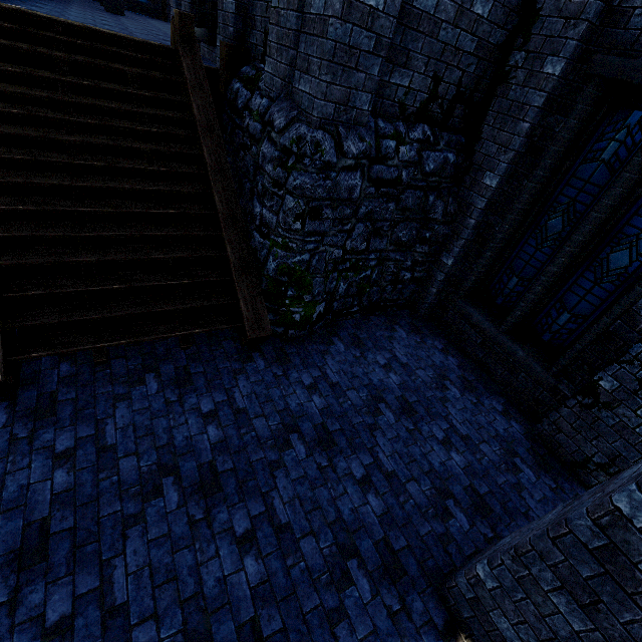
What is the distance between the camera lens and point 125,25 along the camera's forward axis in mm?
10320

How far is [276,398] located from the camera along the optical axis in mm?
4570

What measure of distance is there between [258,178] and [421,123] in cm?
273

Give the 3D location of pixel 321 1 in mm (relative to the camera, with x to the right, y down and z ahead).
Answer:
(6, -3548, 3564)

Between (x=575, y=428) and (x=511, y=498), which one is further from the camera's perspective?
(x=575, y=428)

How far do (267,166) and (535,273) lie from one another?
4.70 meters

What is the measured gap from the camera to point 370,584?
319 centimetres

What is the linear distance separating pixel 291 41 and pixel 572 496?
7288 mm

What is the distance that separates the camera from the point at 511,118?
483cm

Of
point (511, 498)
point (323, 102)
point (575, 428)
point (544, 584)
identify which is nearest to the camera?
point (544, 584)

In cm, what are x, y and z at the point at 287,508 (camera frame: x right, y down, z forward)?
(-37, 206, 354)

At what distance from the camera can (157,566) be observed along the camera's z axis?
9.57 feet

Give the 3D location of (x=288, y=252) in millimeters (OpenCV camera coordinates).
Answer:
(-488, -1029, 4809)

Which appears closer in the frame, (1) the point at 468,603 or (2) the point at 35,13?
(1) the point at 468,603

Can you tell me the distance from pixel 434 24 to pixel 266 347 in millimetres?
5047

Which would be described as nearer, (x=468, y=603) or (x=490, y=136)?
(x=468, y=603)

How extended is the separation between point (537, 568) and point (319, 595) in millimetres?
1907

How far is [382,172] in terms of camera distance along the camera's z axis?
4.76 meters

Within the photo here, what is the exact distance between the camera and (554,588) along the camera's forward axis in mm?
2244

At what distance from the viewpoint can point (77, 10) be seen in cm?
1031

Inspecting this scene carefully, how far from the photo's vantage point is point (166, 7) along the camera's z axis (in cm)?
1912

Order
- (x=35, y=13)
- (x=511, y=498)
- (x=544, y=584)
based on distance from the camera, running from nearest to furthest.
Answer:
(x=544, y=584) < (x=511, y=498) < (x=35, y=13)

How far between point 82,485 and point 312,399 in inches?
109
